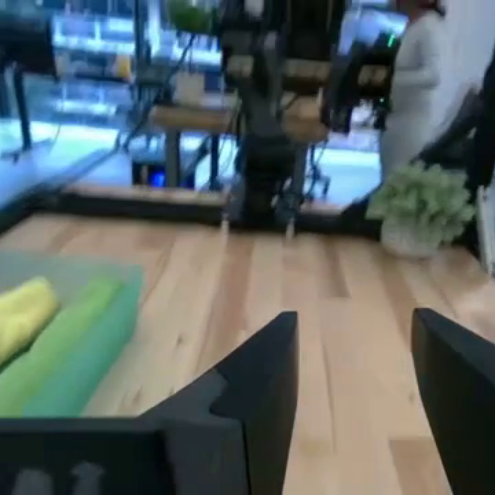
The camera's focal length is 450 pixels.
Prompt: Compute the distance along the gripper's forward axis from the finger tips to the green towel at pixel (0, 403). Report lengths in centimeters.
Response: 13.5

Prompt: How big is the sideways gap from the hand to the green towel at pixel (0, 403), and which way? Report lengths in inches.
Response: 8.3 to the left

